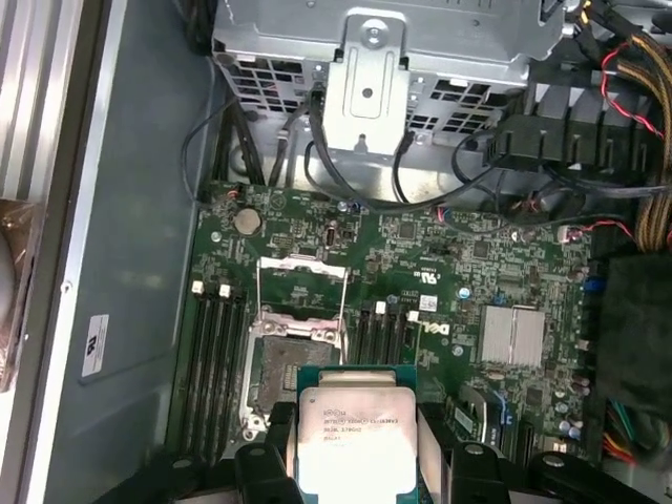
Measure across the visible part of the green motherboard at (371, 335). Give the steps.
Real size ≈ 30.2 cm
Edges: (182, 318), (578, 355)
Size in the image = sqrt((578 - 182)^2 + (355 - 318)^2) = 398 px
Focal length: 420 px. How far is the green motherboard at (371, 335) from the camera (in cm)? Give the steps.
Distance = focal length * real size / size in the image = 420 * 30.2 / 398 = 31.9 cm
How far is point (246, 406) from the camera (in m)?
0.312
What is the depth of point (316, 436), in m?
0.151
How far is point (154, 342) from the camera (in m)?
0.281
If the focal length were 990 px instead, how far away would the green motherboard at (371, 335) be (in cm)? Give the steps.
Distance = focal length * real size / size in the image = 990 * 30.2 / 398 = 75.1 cm
